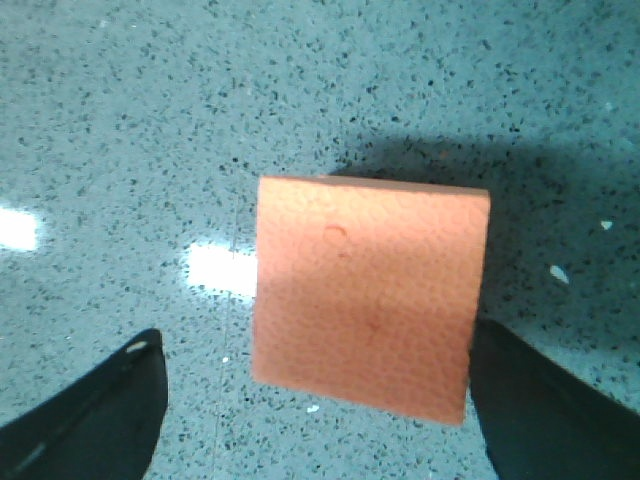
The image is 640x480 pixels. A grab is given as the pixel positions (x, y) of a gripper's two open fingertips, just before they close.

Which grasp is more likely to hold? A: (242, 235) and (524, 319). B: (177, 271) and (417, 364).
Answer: A

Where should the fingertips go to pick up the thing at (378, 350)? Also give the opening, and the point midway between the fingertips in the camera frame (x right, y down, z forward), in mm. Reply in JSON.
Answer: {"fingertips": [[251, 284], [525, 264]], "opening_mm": 84, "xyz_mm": [19, 14, 151]}

